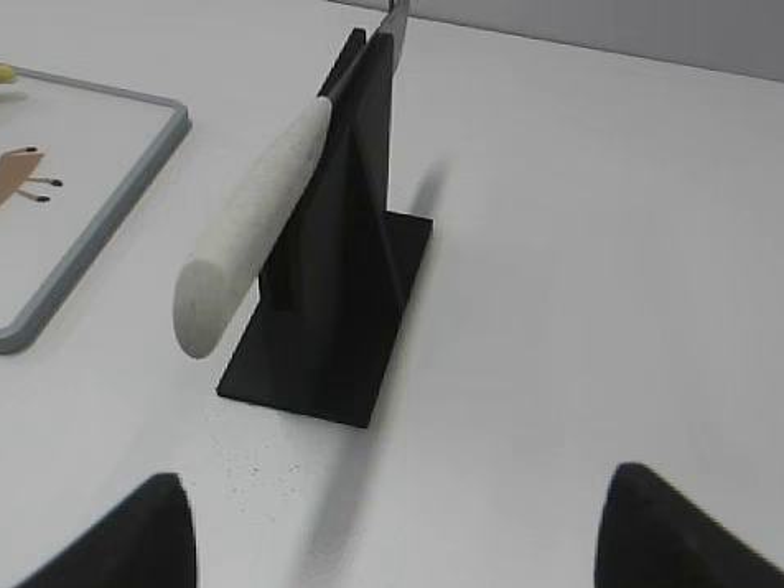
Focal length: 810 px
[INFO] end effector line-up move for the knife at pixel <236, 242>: left 5.1 cm; up 0.1 cm
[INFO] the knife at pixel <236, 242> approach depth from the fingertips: 15.7 cm
